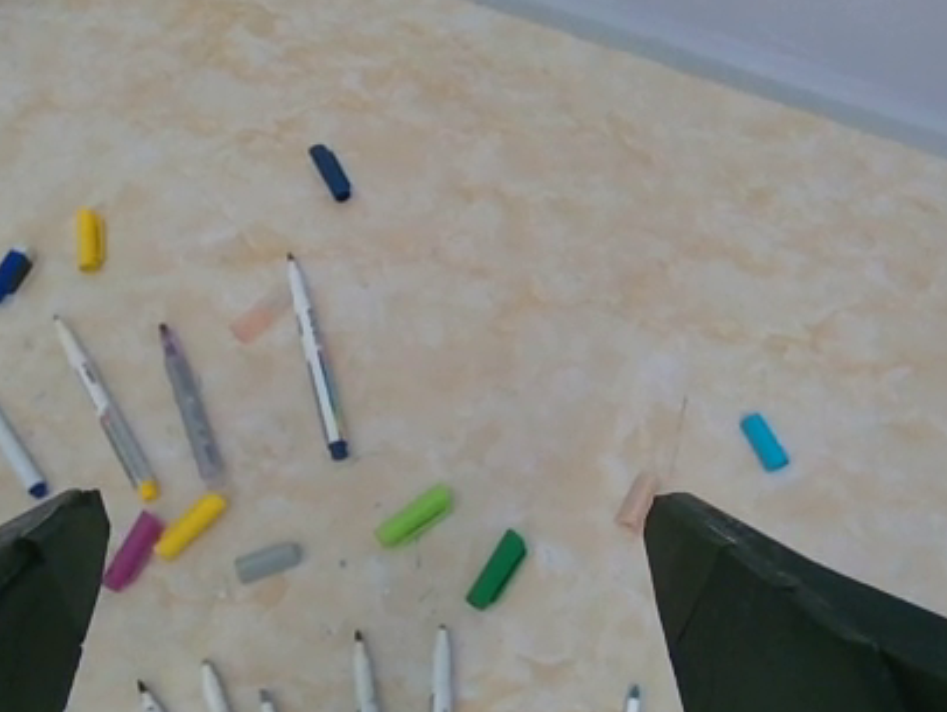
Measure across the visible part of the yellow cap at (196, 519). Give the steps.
Actual span ≈ 4.2 cm
Endpoints: (157, 554), (222, 497)
Span in pixels = √((222 − 157)² + (554 − 497)²) = 86 px
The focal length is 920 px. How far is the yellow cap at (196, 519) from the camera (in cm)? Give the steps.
Depth = focal length × actual span ÷ span in pixels = 920 × 4.2 ÷ 86 = 44.9 cm
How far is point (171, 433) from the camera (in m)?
0.498
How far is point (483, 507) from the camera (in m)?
0.474
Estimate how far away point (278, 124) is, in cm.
59.7
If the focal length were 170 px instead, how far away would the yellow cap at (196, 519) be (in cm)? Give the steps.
Depth = focal length × actual span ÷ span in pixels = 170 × 4.2 ÷ 86 = 8.3 cm
